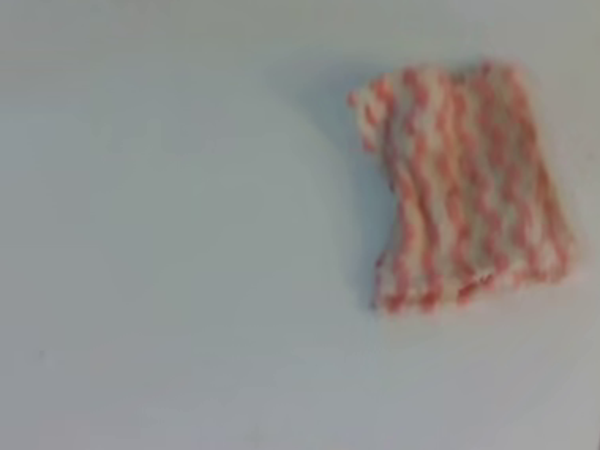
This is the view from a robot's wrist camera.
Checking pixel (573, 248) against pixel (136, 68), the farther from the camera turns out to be pixel (136, 68).
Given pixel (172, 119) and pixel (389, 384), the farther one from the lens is pixel (172, 119).
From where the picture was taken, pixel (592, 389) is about 38.2 centimeters away.
